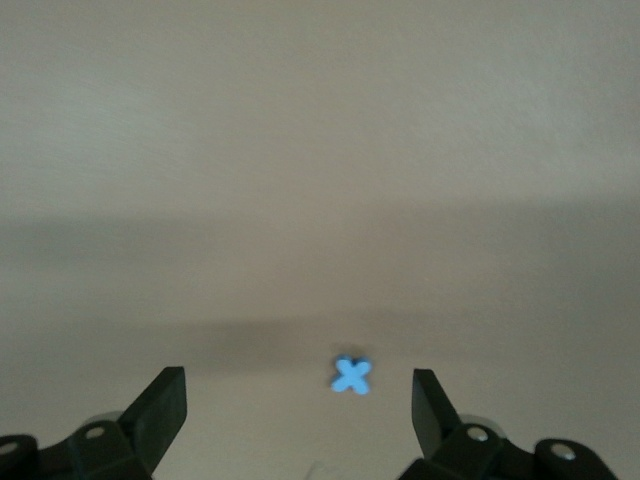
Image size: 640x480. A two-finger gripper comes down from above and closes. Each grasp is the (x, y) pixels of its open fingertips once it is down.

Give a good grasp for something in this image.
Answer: [[318, 367], [384, 376]]

